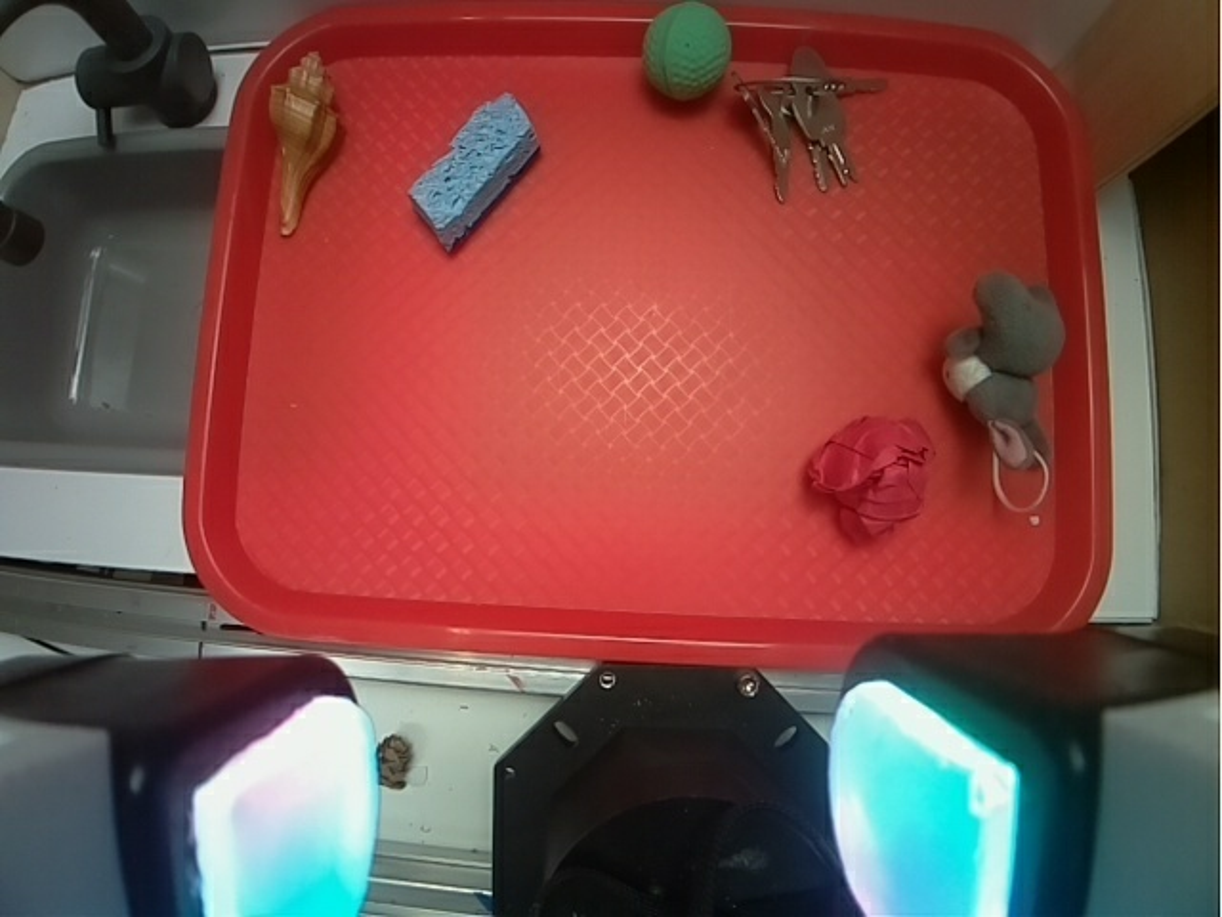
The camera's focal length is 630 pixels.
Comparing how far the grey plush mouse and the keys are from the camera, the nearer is the grey plush mouse.
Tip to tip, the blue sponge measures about 6.7 centimetres.
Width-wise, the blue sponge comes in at 3.0 centimetres.
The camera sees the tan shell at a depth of 28.8 centimetres.
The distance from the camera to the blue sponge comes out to 27.9 centimetres.
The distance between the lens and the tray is 28.9 centimetres.
